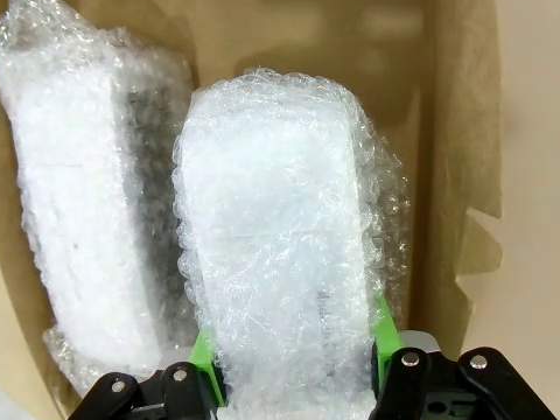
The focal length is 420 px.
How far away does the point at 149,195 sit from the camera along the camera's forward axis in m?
0.161

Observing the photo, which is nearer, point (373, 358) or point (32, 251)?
point (373, 358)

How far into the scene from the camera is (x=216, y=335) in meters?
0.125

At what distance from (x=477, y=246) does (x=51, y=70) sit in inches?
6.18

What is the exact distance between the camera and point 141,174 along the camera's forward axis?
0.504 feet

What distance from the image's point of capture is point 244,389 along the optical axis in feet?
0.428

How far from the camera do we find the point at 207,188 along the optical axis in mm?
113

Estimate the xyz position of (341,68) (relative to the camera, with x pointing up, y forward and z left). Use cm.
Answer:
(6.5, 18.7, -2.8)

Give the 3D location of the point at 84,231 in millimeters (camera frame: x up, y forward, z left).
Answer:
(-9, 150, 75)

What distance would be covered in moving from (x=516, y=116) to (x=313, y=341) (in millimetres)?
146

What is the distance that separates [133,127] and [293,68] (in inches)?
3.24

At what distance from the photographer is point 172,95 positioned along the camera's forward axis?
177mm

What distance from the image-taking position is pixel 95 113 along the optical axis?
13.6 cm

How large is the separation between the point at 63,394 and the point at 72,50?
16.8cm

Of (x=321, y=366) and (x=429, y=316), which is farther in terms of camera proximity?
(x=429, y=316)

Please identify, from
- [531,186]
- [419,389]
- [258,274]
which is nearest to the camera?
[419,389]

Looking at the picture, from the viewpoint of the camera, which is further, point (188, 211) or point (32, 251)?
point (32, 251)

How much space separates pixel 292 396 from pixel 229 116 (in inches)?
3.56

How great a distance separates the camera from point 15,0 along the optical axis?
116 millimetres

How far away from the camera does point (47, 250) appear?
0.506 ft

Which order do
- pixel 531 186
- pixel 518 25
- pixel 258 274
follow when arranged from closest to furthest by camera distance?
pixel 258 274
pixel 518 25
pixel 531 186

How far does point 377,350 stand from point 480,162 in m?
0.065

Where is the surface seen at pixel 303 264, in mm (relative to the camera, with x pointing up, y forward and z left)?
(-15, 117, -7)
